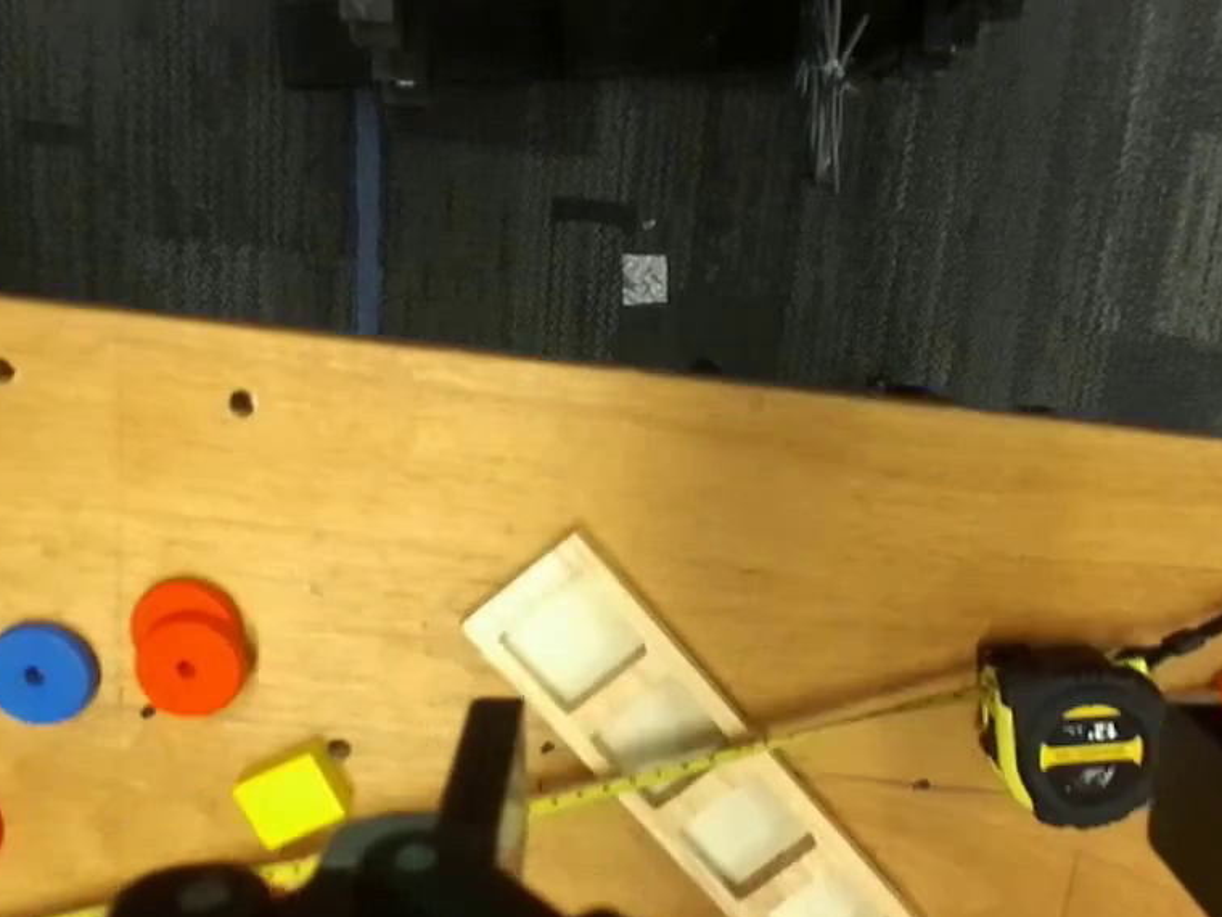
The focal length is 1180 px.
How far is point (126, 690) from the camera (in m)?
0.43
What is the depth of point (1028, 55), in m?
1.22
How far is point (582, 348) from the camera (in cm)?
127.7
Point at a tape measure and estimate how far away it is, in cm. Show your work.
Pixel: (1073, 705)
Edges: (1071, 645), (1071, 826)
Size in the image = 826 - 645 = 181 px
Actual size ≈ 6.4 cm
Depth = focal length * actual size / size in the image = 1180 * 6.4 / 181 = 41.7 cm
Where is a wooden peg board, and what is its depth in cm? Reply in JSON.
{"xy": [565, 633], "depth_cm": 42.5}
